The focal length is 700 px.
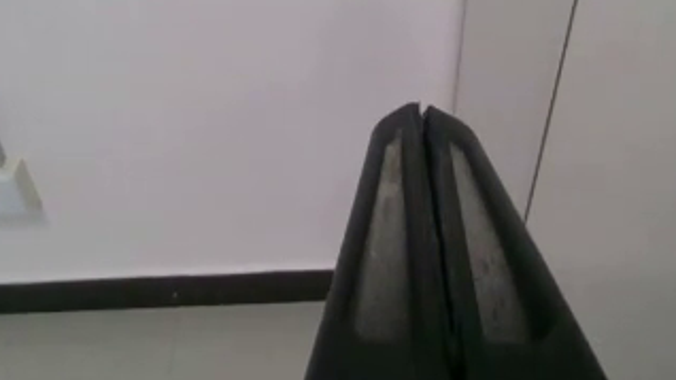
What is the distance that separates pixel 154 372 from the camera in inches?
42.79

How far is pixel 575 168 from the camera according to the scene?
59.4cm

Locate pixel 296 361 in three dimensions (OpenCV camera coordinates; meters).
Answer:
(-0.063, 0.257, 1.053)

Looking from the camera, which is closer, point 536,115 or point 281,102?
point 536,115

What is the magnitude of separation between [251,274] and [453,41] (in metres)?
0.501

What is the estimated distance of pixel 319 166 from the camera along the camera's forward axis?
3.203 feet

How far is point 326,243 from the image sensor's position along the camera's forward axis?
1068mm

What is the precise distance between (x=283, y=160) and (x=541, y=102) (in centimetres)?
47.4

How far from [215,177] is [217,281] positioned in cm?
21.4

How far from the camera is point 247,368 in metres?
1.094

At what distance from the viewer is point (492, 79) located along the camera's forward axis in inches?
27.71

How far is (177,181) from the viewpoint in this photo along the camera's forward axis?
3.211ft

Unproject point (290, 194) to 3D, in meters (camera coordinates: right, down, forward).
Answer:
(-0.070, 0.005, 1.010)

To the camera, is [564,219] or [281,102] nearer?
[564,219]

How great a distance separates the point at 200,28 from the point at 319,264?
0.446 metres

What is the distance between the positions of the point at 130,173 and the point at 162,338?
30.4 centimetres

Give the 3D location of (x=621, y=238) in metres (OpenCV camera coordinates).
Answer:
(0.277, 0.048, 0.670)

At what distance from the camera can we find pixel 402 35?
836 mm

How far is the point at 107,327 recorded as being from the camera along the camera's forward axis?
1.129 metres

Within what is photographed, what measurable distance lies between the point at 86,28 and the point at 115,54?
0.045m
